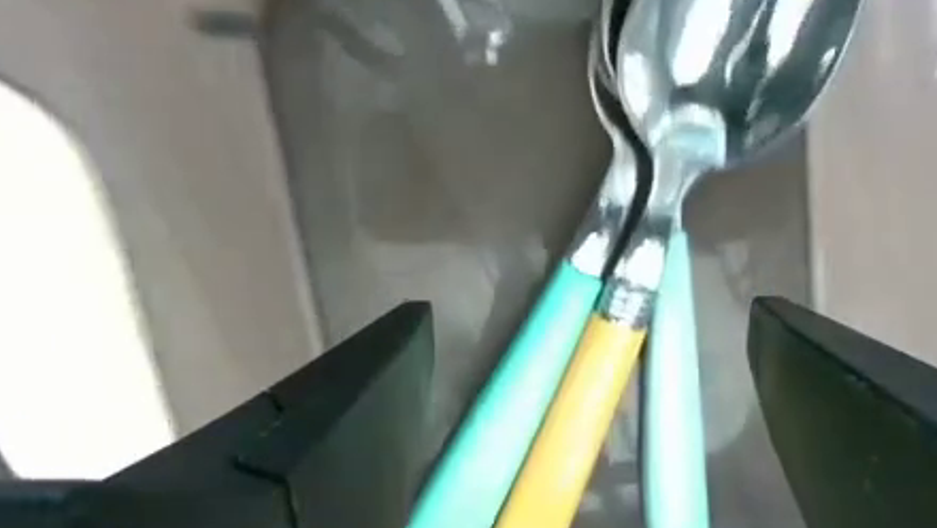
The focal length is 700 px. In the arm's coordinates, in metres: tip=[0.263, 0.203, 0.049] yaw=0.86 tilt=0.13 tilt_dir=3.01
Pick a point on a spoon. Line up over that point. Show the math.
Spoon: pixel (742, 13)
Spot straight below the gripper: (605, 268)
Gap right in the image ≈ 0.024 m
Gap up in the image ≈ 0.050 m
Image right, in the arm's axes = (cos(yaw), sin(yaw)) = (cos(0.86), sin(0.86)) = (0.652, 0.758)
Image up, in the arm's axes = (-sin(yaw), cos(yaw)) = (-0.758, 0.652)
Move = gap right × image right + gap up × image up = 0.024 × (0.652, 0.758) + 0.050 × (-0.758, 0.652) = (-0.022, 0.051) m
Target = tip + move = (0.263, 0.203) + (-0.022, 0.051) = (0.241, 0.254) m
Length of the move = √((-0.022)² + 0.051²) = 0.056 m
Already lined up (within 0.02 m)? 0.056 ≥ 0.02, so no
